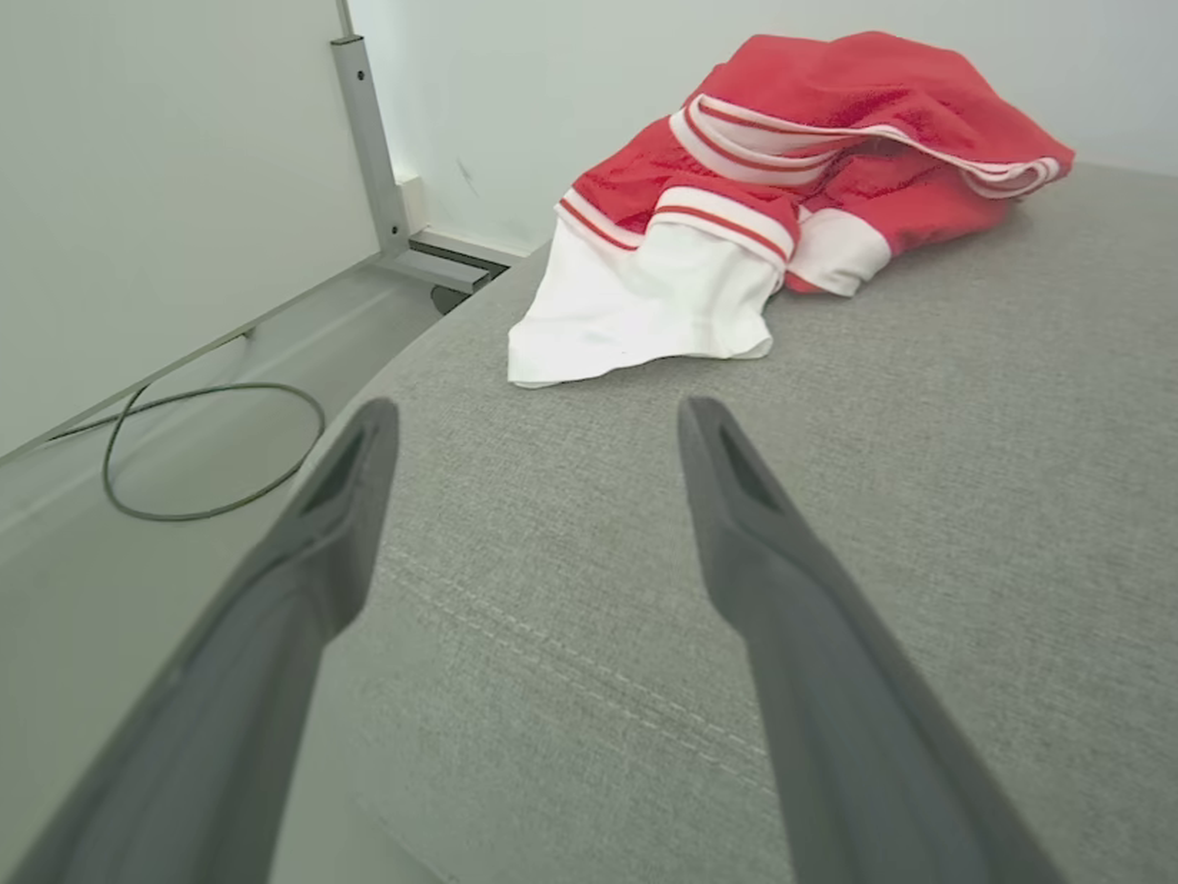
the garment width, estimated: 0.109 metres
the garment depth value: 0.342 metres
